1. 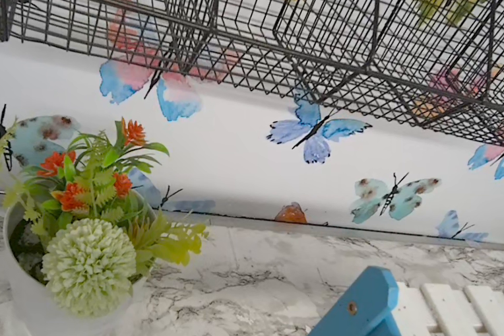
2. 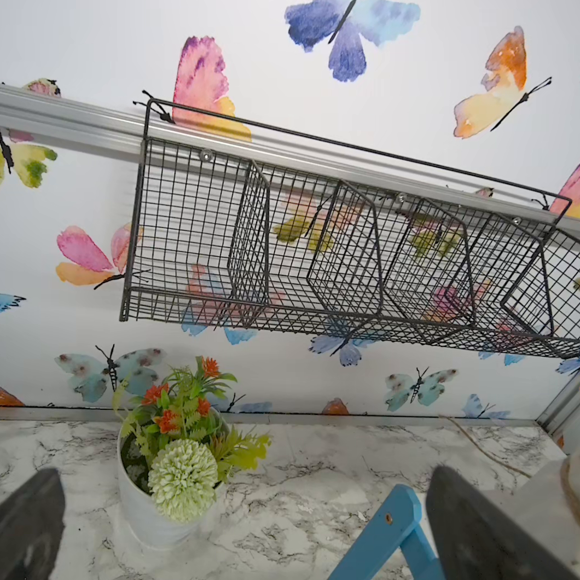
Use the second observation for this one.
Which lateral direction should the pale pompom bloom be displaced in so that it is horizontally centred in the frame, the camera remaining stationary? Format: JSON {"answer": "right"}
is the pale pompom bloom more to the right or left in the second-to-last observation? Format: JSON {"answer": "left"}
